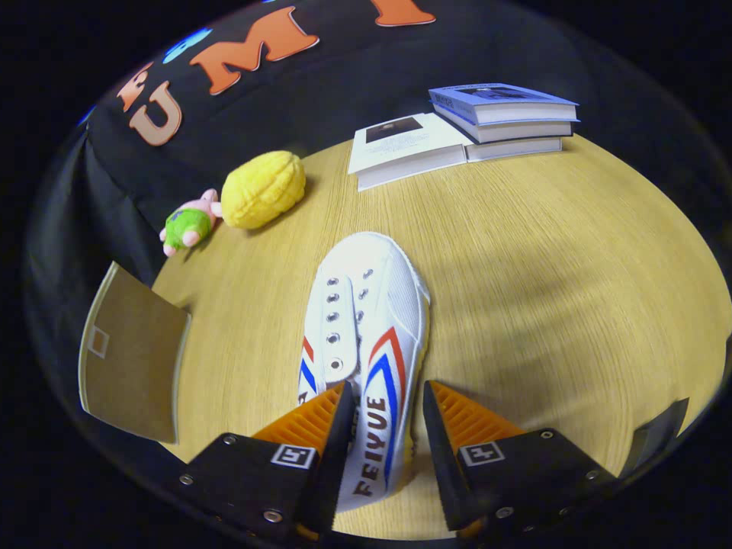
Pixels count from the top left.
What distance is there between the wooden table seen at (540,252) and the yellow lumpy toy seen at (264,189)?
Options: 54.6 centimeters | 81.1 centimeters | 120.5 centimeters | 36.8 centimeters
36.8 centimeters
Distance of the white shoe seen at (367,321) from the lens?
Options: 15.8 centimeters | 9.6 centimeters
15.8 centimeters
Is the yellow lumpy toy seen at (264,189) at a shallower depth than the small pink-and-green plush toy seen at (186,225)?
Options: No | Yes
Yes
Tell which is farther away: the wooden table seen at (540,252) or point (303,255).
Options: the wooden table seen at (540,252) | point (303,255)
point (303,255)
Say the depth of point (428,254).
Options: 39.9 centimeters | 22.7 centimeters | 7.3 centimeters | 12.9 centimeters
22.7 centimeters
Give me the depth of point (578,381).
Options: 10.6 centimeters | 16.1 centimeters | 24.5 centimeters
10.6 centimeters
